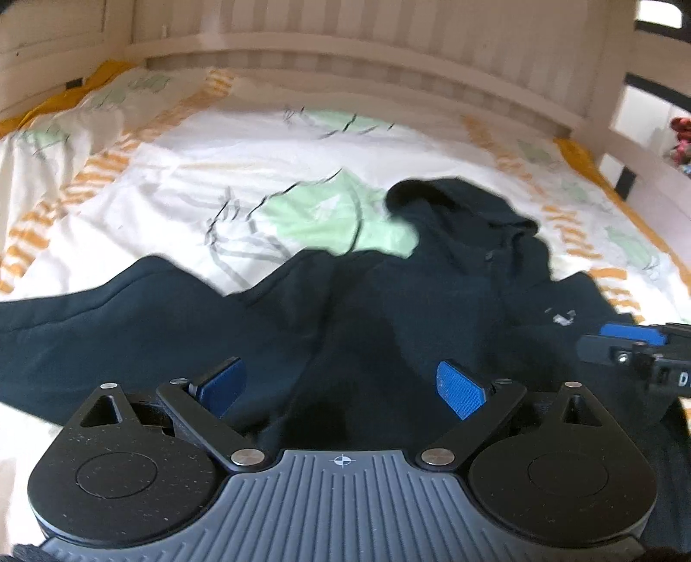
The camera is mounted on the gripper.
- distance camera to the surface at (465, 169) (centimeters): 54
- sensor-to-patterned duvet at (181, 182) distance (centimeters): 40
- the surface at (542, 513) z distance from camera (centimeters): 4
